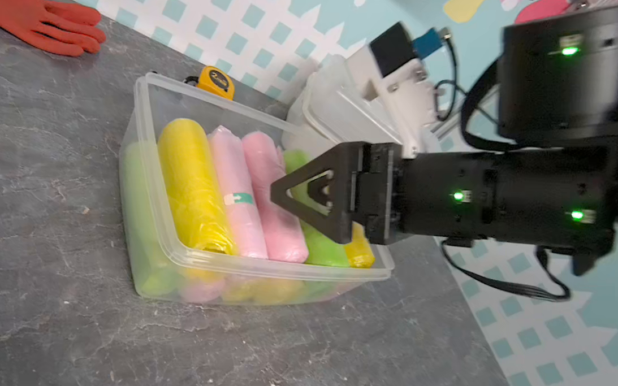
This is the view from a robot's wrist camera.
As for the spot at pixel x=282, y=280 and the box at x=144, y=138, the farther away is the spot at pixel x=282, y=280.
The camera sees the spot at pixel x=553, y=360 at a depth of 29.5 inches.
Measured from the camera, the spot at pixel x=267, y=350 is 14.8 inches away.
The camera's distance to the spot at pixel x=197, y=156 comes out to 12.7 inches.
